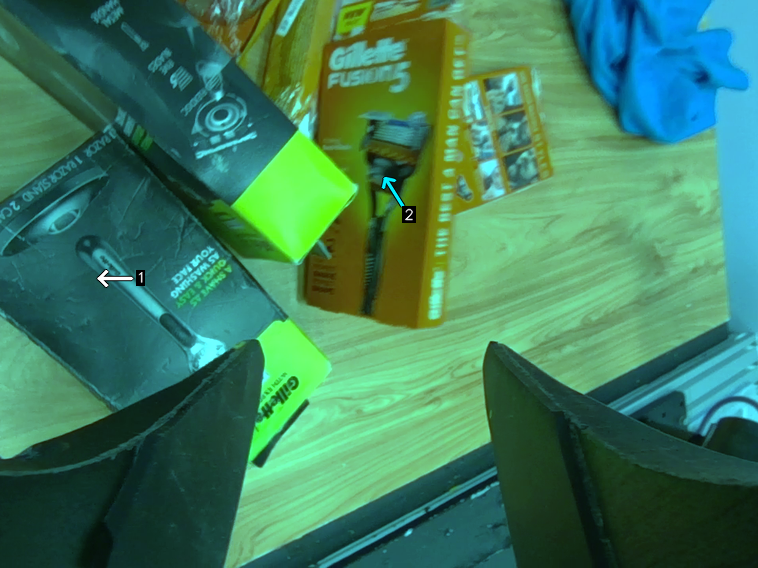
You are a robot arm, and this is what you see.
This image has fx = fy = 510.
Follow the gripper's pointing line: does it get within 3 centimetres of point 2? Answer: no
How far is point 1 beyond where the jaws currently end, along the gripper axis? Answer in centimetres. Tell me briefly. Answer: Point 1: 8.3 centimetres.
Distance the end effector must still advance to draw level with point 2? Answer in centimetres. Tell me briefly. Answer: That'd be 16.9 centimetres.
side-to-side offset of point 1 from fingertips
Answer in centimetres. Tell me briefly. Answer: Looks like 13.6 centimetres to the left.
